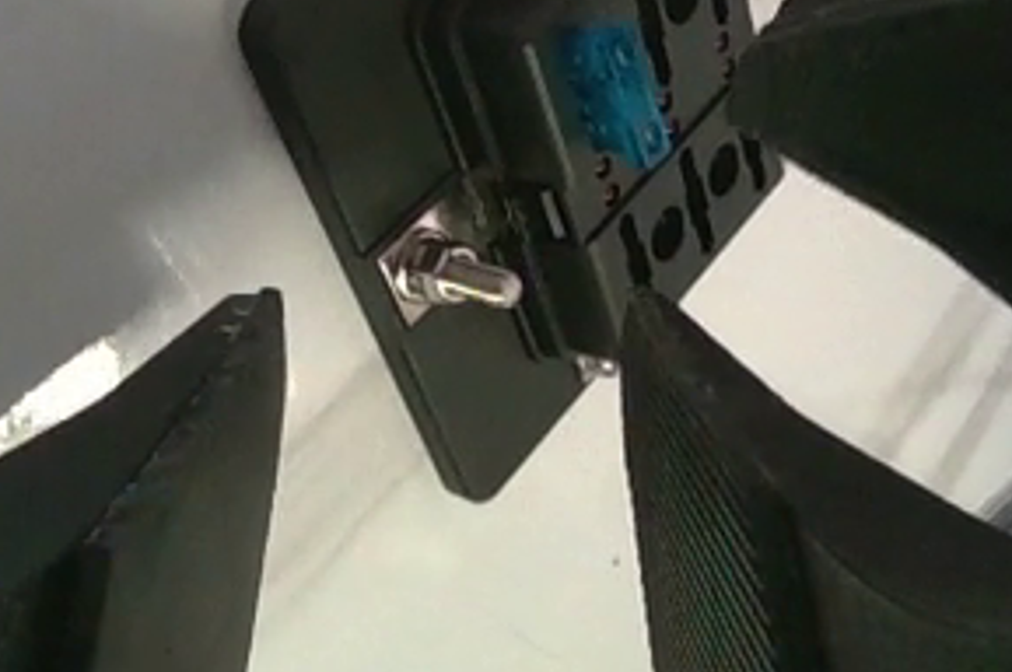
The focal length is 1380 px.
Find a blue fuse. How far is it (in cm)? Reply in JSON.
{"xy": [604, 54], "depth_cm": 16.7}
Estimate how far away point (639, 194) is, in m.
0.184
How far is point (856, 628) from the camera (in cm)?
6.9
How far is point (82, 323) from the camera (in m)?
0.150
